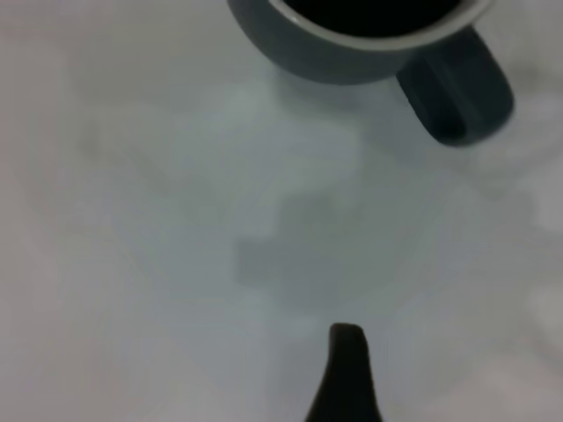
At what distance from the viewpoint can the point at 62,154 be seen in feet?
0.784

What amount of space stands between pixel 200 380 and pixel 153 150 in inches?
4.41

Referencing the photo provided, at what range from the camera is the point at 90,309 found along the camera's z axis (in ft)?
0.824

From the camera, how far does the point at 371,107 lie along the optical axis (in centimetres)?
24.4

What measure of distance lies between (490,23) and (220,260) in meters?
0.162

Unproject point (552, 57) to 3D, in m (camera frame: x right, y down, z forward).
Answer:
(0.125, -0.072, 0.245)

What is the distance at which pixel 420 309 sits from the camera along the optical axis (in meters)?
0.261

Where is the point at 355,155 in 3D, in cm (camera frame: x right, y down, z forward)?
(3.6, -2.8, 24.7)

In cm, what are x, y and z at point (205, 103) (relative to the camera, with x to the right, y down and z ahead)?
(-3.2, -5.0, 23.9)

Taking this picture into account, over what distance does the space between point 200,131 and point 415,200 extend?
105mm

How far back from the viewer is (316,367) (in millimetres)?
262

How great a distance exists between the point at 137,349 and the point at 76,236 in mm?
61

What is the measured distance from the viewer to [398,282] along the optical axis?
0.258m

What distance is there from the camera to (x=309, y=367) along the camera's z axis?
0.262 metres

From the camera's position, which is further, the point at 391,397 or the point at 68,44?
the point at 391,397

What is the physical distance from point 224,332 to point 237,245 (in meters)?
0.043

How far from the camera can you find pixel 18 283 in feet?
0.811

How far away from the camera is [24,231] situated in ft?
0.799

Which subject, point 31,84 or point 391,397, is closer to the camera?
point 31,84

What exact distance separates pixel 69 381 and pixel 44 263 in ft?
0.192
